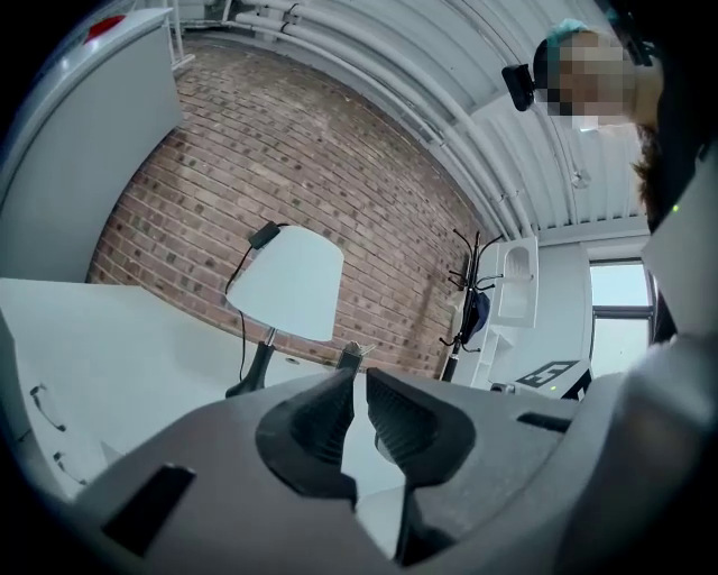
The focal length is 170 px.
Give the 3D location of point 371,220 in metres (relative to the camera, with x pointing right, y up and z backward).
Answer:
(0.067, 0.360, -0.917)

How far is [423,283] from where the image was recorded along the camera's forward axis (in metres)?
1.10

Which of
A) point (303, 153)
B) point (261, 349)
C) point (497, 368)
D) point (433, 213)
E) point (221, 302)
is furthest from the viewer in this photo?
point (497, 368)

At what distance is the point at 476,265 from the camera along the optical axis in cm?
86.0

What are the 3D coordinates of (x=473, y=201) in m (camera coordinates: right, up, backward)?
(1.231, 0.900, -1.524)

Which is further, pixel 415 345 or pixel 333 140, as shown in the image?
pixel 415 345

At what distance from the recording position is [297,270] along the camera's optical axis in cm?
25.9

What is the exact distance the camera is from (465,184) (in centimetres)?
140.9

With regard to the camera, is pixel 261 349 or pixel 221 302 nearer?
pixel 261 349

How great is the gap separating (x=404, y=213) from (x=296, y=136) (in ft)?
2.58

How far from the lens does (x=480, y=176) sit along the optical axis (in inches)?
46.32

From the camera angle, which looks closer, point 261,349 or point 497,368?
point 261,349

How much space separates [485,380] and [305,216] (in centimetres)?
161.6

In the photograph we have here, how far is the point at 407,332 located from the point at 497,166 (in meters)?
1.55

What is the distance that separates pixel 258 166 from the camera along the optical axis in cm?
63.3

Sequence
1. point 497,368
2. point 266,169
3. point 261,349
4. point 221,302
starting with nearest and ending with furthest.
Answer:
point 261,349
point 221,302
point 266,169
point 497,368

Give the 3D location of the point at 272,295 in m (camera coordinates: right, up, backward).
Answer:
(-0.129, -0.016, -0.233)

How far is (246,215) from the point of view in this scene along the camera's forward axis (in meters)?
0.62

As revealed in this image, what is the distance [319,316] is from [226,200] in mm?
723

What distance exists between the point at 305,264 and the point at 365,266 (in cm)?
63.8

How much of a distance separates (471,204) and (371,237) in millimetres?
1394

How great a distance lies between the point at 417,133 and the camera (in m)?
1.13

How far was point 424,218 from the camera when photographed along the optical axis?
1126mm
